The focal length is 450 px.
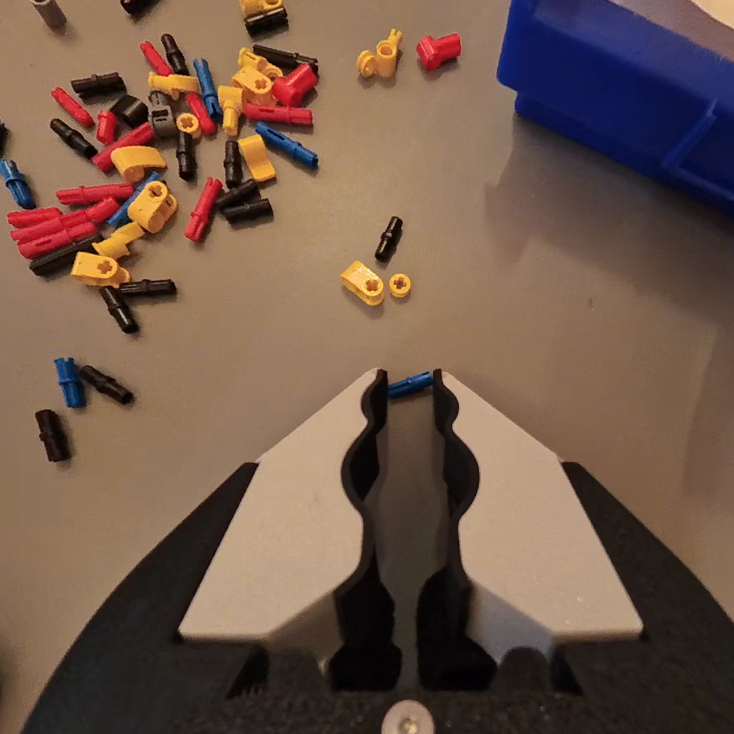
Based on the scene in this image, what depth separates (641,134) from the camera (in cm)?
14.4

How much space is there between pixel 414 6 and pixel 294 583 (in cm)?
22.2

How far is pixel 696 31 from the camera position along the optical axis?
134mm

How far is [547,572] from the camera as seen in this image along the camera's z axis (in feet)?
0.213

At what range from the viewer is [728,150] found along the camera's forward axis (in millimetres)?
133

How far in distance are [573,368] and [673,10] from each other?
10.7cm

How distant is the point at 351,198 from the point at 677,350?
13.4cm

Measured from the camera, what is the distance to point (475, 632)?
0.218 ft

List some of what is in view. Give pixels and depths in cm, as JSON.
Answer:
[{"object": "small blue plastic connector pin", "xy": [408, 384], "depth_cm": 14.8}]

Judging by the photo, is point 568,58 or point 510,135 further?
point 510,135

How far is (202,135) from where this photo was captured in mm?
182

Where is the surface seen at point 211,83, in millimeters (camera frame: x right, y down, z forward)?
(-53, -99, 182)

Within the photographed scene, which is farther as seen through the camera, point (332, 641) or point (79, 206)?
point (79, 206)

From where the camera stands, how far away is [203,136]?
0.182 m

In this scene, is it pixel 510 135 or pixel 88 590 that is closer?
pixel 88 590

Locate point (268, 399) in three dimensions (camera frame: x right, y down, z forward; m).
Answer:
(-0.032, 0.013, 0.154)

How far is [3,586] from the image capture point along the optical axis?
13.9 centimetres

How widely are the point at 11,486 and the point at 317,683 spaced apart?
0.456 ft
